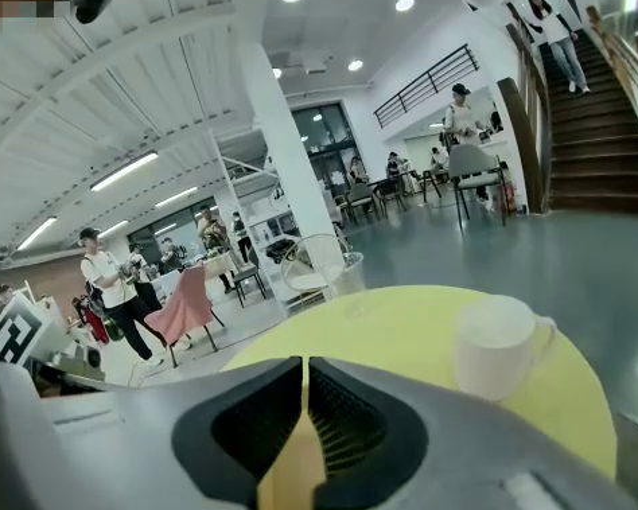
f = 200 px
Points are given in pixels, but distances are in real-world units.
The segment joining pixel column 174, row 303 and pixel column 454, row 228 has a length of 10 ft.
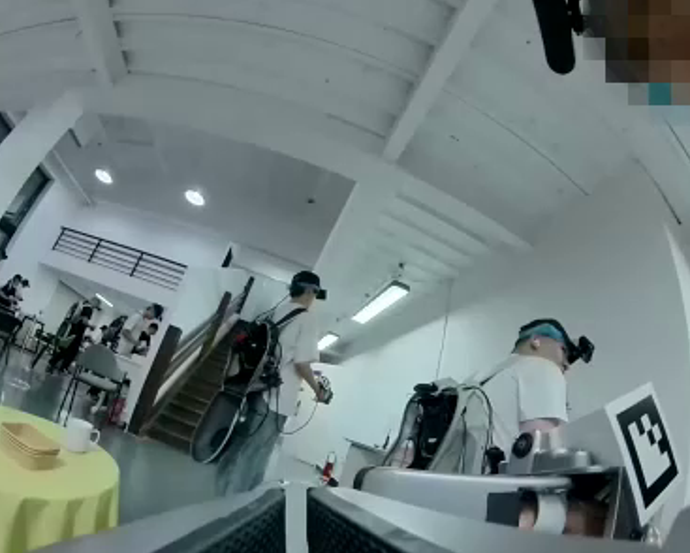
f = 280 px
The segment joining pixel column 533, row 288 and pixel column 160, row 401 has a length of 12 ft.
